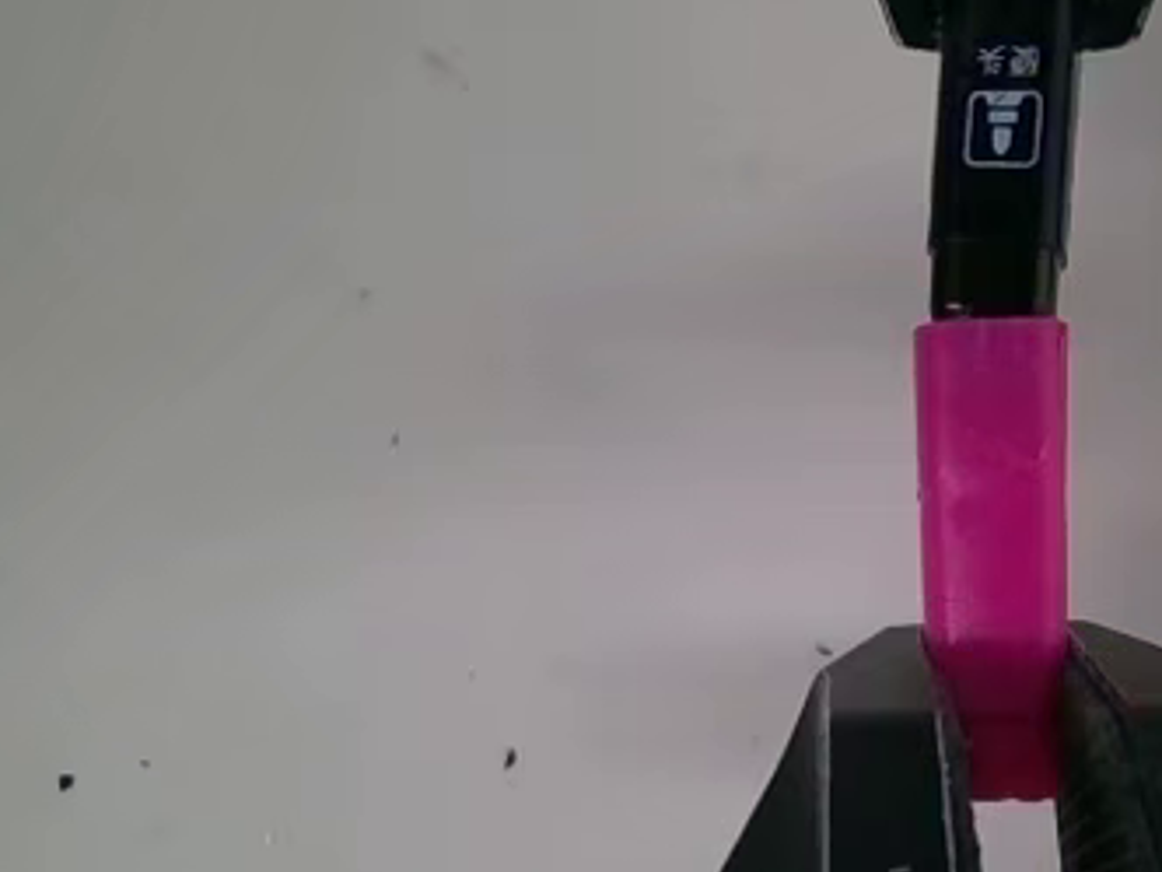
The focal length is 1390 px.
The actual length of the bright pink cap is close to 33 mm.
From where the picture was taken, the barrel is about 96 mm away.
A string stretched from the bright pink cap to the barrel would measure 23 mm.
